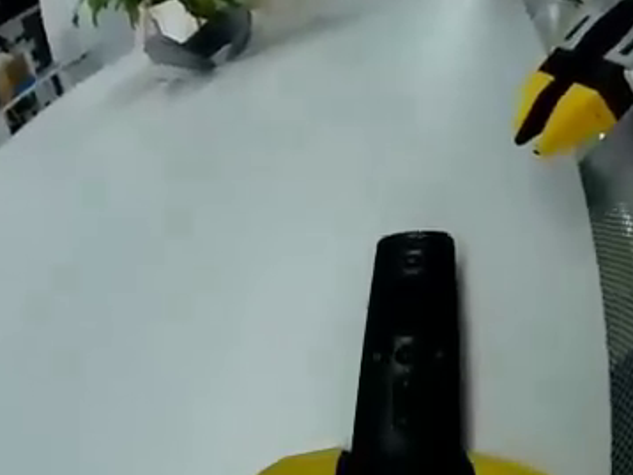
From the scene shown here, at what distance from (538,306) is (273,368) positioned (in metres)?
0.124

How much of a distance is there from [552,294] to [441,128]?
0.168m

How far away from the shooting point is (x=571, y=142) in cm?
15.3

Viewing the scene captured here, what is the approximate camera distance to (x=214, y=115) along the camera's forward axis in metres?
0.365

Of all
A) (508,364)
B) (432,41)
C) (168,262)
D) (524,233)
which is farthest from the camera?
(432,41)

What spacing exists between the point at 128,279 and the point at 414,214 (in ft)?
0.587

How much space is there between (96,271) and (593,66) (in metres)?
0.327

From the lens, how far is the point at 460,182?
0.220 metres

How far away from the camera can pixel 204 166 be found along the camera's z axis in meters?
0.289

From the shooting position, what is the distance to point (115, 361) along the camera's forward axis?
0.171 m

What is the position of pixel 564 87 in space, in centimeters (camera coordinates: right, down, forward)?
(13.4, -9.1, 16.6)

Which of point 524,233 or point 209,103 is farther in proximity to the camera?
point 209,103

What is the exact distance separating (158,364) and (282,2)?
0.568 m

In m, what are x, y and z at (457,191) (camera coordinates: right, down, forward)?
(0.084, -0.029, 0.214)

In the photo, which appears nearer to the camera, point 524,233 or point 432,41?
point 524,233

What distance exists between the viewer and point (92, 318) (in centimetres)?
19.7

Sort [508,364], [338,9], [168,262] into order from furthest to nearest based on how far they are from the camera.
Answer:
[338,9], [168,262], [508,364]

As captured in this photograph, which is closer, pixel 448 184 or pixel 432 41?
pixel 448 184

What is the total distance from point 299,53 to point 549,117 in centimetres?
39.1

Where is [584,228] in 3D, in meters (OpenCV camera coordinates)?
(0.152, -0.008, 0.175)

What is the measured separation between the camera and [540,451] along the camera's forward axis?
4.04 inches

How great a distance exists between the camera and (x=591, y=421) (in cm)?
10.3

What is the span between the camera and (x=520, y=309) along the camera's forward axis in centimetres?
14.8
